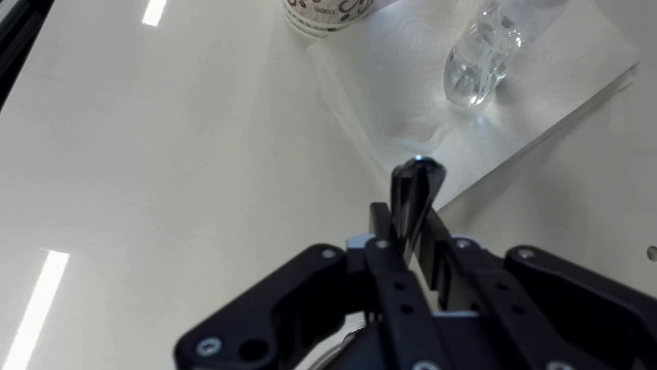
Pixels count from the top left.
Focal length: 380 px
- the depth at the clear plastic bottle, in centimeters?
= 31.0
